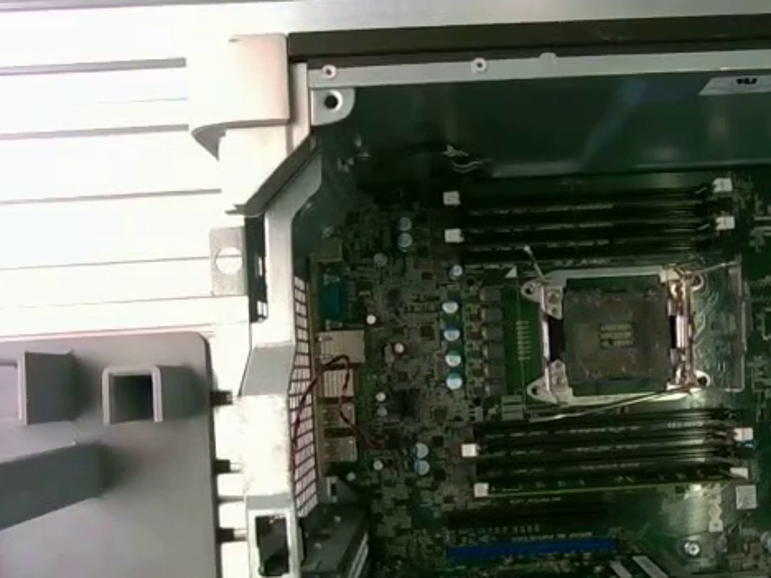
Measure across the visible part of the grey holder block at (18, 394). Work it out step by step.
Actual size ≈ 3.6 cm
Edge pixels: (16, 357), (21, 426)
Size in pixels = sqrt((21 - 16)^2 + (426 - 357)^2) = 69 px
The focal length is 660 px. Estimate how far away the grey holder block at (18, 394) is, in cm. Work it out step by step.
Depth = focal length * actual size / size in pixels = 660 * 3.6 / 69 = 34.4 cm
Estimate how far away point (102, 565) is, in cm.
37.0
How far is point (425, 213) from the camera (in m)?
0.361
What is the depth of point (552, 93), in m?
0.235
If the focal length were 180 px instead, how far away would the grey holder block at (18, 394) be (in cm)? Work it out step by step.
Depth = focal length * actual size / size in pixels = 180 * 3.6 / 69 = 9.4 cm
